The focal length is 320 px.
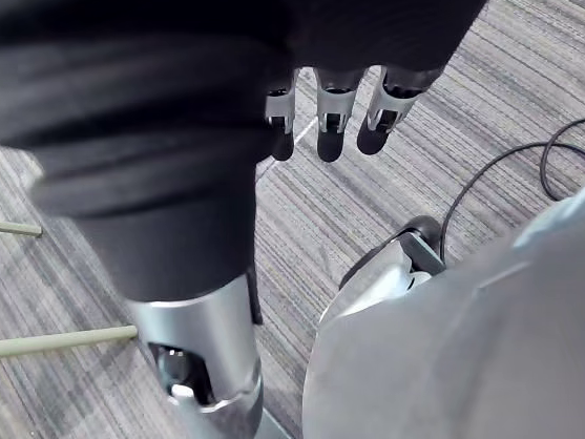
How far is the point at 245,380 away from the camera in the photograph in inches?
2.79

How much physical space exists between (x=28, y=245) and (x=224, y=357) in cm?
90.3

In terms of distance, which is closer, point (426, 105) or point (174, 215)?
point (174, 215)

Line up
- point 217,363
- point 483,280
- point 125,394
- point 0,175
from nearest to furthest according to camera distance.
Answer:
point 217,363 < point 483,280 < point 125,394 < point 0,175

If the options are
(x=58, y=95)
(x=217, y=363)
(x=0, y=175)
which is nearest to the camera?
(x=58, y=95)

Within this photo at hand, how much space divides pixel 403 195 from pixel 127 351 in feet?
1.948

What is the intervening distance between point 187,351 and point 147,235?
0.026 m

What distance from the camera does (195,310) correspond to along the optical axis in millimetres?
57

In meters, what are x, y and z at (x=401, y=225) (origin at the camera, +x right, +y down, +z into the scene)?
(0.173, 0.009, 0.515)

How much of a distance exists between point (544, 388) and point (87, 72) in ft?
0.427

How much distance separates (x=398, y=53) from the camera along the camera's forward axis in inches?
2.82

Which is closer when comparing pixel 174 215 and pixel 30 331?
pixel 174 215

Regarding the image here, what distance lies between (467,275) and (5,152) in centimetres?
107.9

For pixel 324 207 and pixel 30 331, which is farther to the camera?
pixel 30 331

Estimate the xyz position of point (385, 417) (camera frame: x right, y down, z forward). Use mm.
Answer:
(37, 79, 125)

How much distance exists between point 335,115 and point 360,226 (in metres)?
0.401

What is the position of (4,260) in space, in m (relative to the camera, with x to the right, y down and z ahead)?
(-0.704, 0.101, 0.740)

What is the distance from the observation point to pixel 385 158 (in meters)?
0.541

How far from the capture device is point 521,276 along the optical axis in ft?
0.279

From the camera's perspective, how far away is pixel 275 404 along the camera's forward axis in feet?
1.694

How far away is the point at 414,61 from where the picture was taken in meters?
0.078

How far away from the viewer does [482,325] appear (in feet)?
0.307

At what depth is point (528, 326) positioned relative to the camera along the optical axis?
0.347 ft
